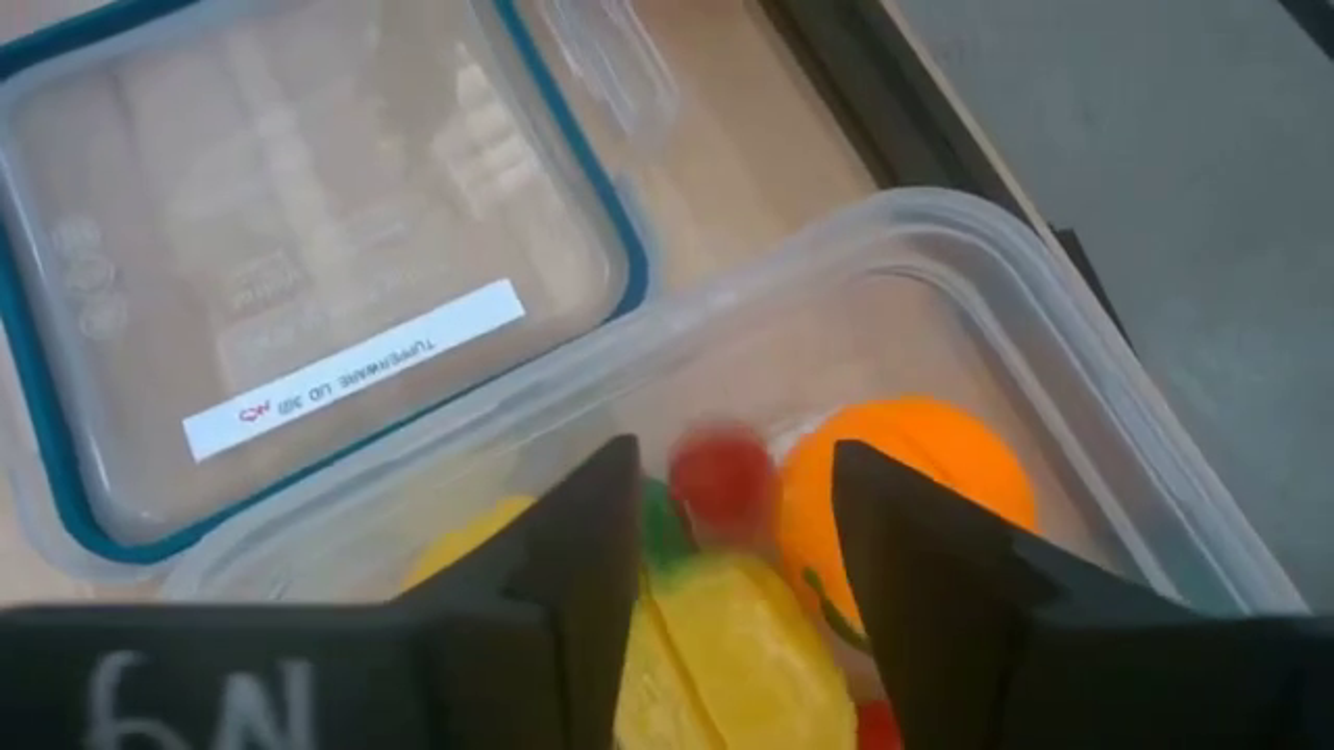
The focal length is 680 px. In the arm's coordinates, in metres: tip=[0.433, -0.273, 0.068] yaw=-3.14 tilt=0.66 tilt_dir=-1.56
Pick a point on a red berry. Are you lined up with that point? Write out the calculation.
Red berry: at (720, 471)
Spot straight below the gripper: (713, 513)
Offset right in the image ~ 0.002 m
Offset up in the image ~ 0.010 m
Image right, in the arm's axes = (cos(yaw), sin(yaw)) = (cos(-3.14), sin(-3.14)) = (-1.000, -0.002)
Image up, in the arm's axes = (-sin(yaw), cos(yaw)) = (0.002, -1.000)
Move = offset right * image right + offset up * image up = 0.002 * (-1.000, -0.002) + 0.010 * (0.002, -1.000) = (-0.002, -0.010) m
Target = tip + move = (0.433, -0.273) + (-0.002, -0.010) = (0.431, -0.283) m
Distance to move = sqrt((-0.002)**2 + (-0.010)**2) = 0.010 m
Lined up (within 0.02 m)? 0.010 < 0.02, so yes
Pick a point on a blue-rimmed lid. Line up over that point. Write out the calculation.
Blue-rimmed lid: at (317, 221)
Spot straight below the gripper: (713, 513)
Offset right in the image ~ -0.112 m
Offset up in the image ~ 0.084 m
Image right, in the arm's axes = (cos(yaw), sin(yaw)) = (cos(-3.14), sin(-3.14)) = (-1.000, -0.002)
Image up, in the arm's axes = (-sin(yaw), cos(yaw)) = (0.002, -1.000)
Move = offset right * image right + offset up * image up = -0.112 * (-1.000, -0.002) + 0.084 * (0.002, -1.000) = (0.112, -0.084) m
Target = tip + move = (0.433, -0.273) + (0.112, -0.084) = (0.545, -0.357) m
Distance to move = sqrt(0.112**2 + (-0.084)**2) = 0.140 m
Lined up to begin with (within 0.02 m)? 0.140 >= 0.02, so no
